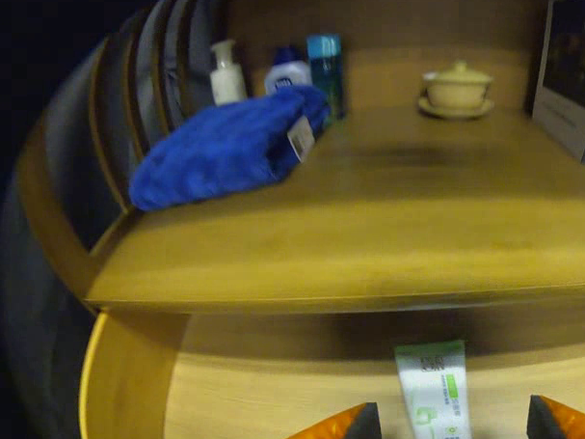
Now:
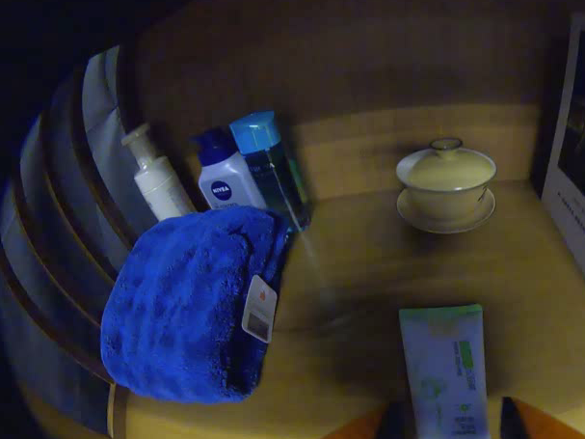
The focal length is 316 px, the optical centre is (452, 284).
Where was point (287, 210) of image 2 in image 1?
[331, 102]
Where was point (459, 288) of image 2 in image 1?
[458, 147]
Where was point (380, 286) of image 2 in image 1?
[394, 145]
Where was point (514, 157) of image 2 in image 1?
[512, 90]
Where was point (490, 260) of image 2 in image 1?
[485, 139]
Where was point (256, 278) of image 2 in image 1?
[305, 118]
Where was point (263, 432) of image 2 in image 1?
[257, 218]
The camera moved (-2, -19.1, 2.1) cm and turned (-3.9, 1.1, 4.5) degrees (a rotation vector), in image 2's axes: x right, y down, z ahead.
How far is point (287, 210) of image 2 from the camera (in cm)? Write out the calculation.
In image 1: (331, 102)
Lens distortion: too large to triangulate
Depth ≈ 27.8 cm
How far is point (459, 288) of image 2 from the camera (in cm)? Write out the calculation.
In image 1: (458, 147)
Lens distortion: too large to triangulate
Depth ≈ 27.3 cm
